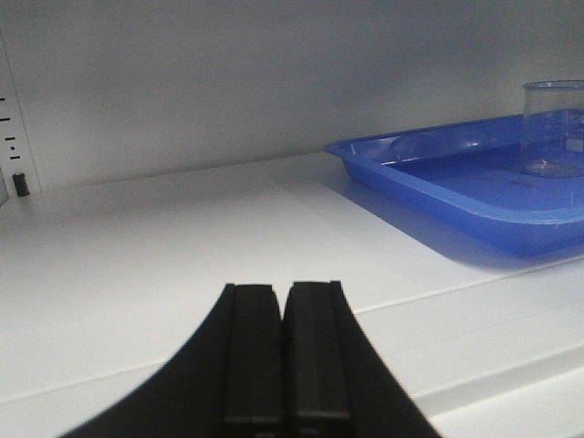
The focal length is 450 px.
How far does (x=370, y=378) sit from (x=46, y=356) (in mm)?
179

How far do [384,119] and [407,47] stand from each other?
9.5 cm

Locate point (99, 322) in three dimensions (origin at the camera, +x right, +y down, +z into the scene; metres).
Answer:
(-0.092, 0.063, 0.229)

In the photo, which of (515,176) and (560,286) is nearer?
(560,286)

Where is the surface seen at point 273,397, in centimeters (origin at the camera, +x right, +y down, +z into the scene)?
(-0.1, 3.2, 7.3)

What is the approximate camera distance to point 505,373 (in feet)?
0.56

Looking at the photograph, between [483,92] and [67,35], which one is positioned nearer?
[67,35]

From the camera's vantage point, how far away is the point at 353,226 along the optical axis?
0.32 m

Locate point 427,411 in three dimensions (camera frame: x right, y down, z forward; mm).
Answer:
(52, 77, 163)

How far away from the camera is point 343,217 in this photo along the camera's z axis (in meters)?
0.34

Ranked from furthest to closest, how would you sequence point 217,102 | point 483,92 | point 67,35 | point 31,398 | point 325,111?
point 483,92
point 325,111
point 217,102
point 67,35
point 31,398

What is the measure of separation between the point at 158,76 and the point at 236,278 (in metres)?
0.32

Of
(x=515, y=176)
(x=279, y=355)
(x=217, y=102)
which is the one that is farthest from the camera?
(x=217, y=102)

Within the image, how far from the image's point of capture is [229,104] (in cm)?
53.6

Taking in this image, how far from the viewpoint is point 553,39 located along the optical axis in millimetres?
644

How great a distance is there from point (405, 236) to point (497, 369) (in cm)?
12.9

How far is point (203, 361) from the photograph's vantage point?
0.265ft

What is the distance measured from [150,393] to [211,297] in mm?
177

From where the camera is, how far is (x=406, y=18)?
0.57 meters

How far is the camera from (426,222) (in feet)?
1.03

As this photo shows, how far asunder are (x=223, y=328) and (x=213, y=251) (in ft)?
0.71

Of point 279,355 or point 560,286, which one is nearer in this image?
point 279,355

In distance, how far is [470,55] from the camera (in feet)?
2.01
